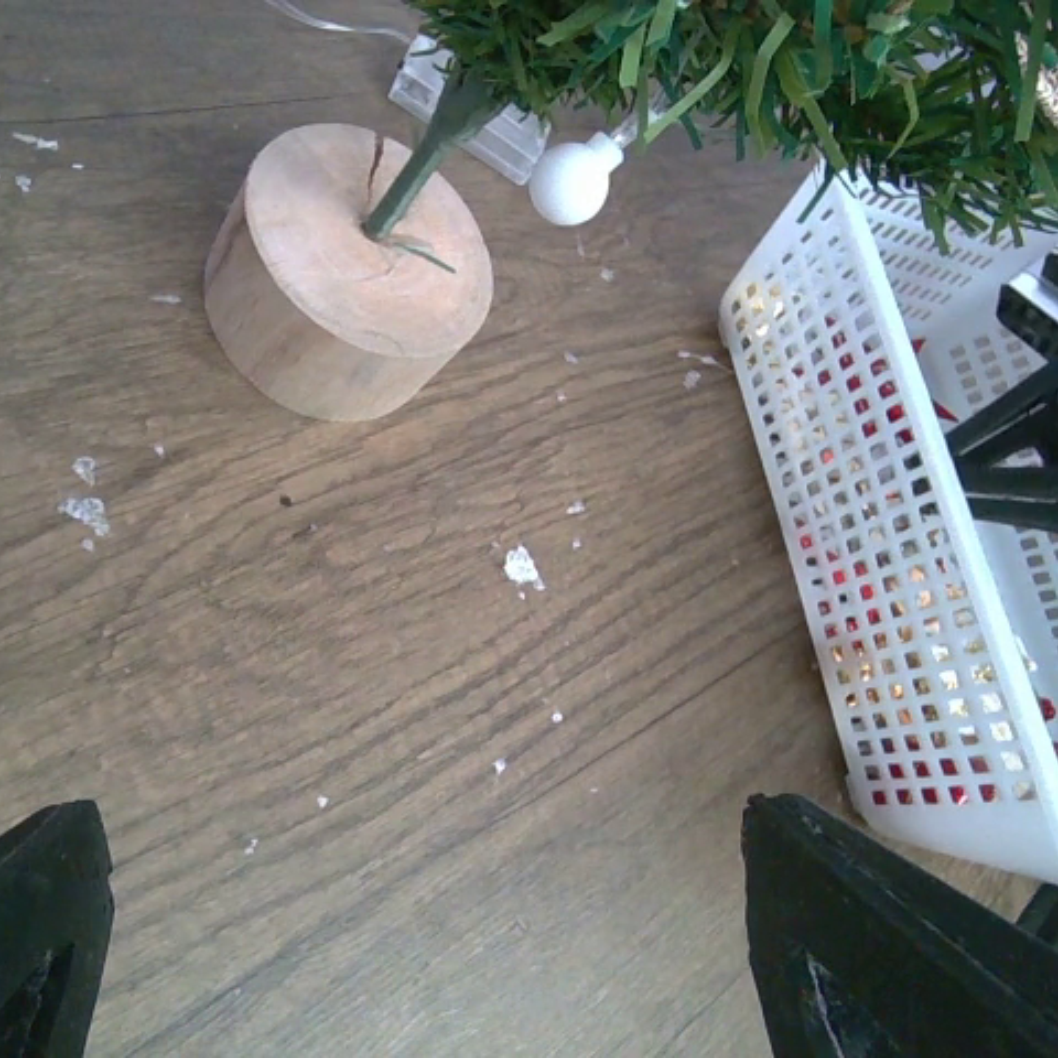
Prompt: When shrinking the frame from the right edge only, which survives the crop longest, the tree or the white bead near 569,186?
Response: the white bead

Prompt: Loading items starting from the right side of the image, is the white bead near 569,186 loaded before or after the tree?
Response: after

